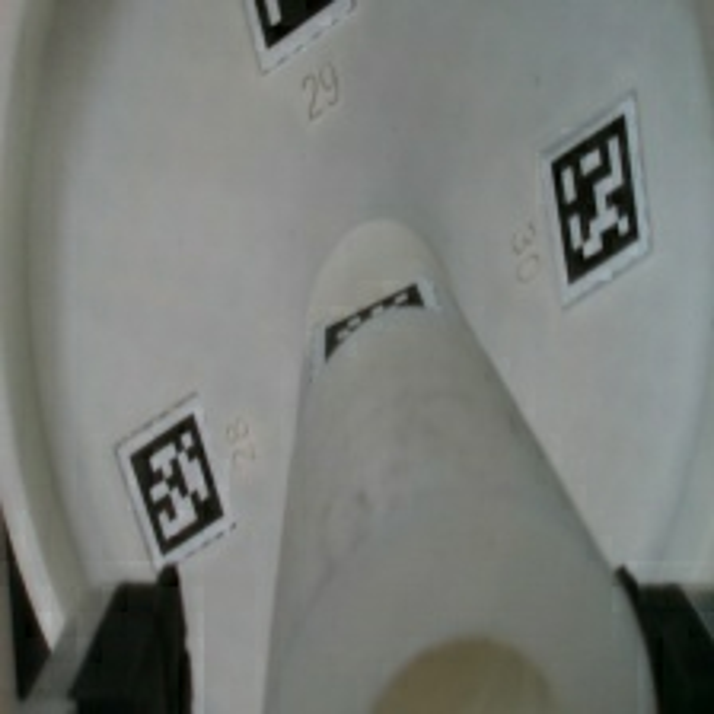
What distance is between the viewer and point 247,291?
136 mm

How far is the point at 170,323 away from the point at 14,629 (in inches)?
2.76

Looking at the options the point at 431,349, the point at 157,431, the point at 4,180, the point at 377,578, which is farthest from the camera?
the point at 157,431

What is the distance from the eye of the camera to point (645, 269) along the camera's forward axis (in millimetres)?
141

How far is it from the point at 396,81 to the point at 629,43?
61mm

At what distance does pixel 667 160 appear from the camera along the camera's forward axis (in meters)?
0.136

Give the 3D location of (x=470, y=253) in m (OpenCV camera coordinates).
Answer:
(0.030, -0.015, 0.138)

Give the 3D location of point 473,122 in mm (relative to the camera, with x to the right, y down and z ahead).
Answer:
(29, -34, 132)

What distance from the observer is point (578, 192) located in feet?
0.448

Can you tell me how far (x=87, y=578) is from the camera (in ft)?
0.479

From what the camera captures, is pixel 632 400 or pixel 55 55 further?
pixel 632 400

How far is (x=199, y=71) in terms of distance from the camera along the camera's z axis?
12.5cm

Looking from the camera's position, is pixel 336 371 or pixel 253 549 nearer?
pixel 336 371

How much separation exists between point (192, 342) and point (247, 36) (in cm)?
4.8

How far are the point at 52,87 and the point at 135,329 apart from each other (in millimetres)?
38

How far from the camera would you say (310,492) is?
0.202ft

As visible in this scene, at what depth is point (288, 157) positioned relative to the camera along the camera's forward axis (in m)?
0.130

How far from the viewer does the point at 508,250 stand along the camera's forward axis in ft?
0.454

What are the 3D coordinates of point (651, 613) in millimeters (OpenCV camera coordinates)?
(42, 21, 73)

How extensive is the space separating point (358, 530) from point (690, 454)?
136 mm

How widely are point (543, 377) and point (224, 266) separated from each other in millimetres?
91

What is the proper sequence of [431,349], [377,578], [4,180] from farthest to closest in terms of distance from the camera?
[4,180]
[431,349]
[377,578]

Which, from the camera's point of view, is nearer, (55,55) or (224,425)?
(55,55)
